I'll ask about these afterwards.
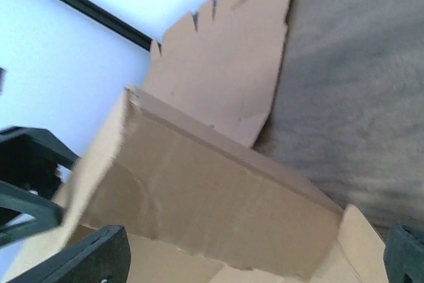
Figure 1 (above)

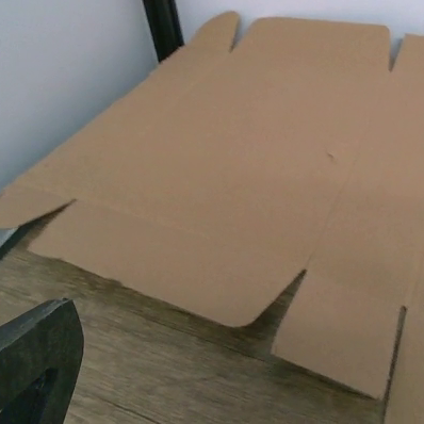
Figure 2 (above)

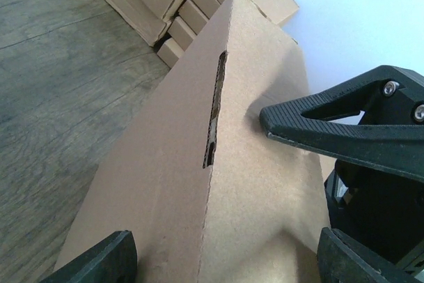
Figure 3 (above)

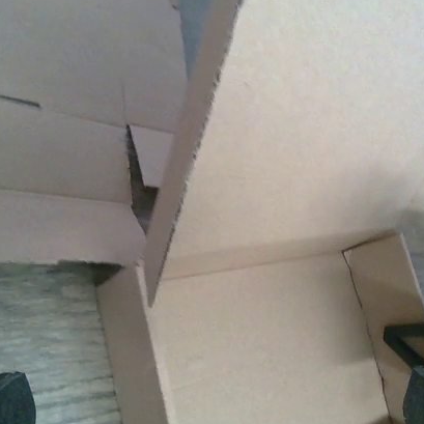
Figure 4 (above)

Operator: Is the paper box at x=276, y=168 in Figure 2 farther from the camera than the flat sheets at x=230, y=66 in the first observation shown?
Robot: Nope
